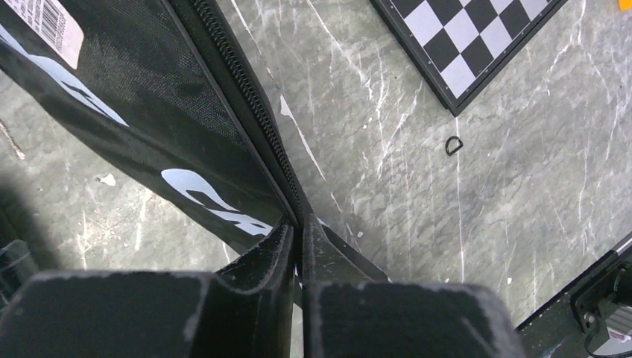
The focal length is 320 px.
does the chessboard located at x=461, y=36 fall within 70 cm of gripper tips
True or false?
true
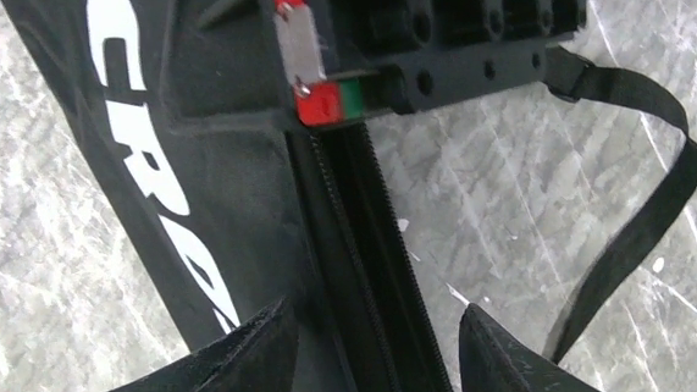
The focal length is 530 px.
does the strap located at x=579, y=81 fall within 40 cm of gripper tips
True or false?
true
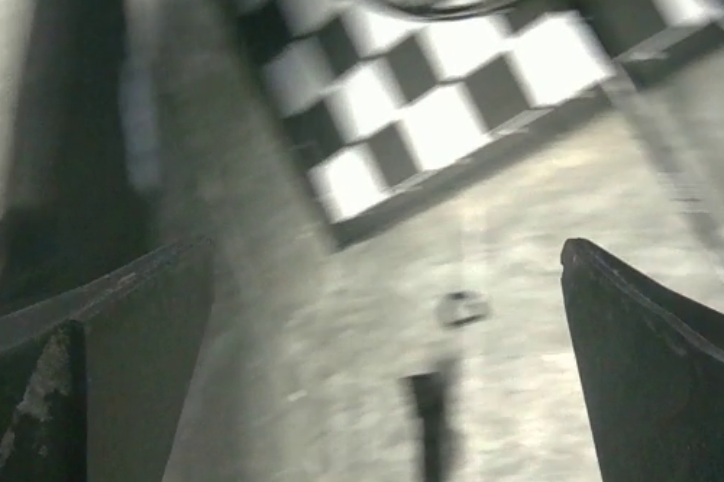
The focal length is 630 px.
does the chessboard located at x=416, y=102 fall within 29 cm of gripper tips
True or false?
true
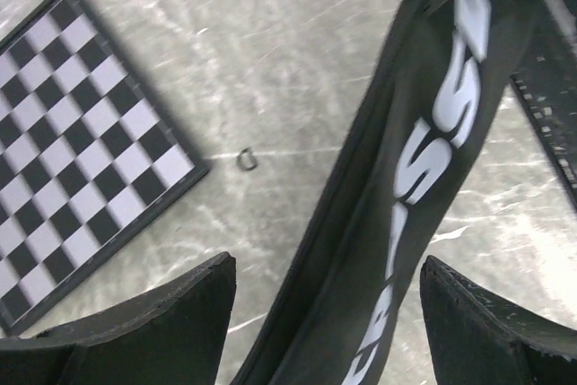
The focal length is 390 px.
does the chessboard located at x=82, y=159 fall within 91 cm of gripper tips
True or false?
true
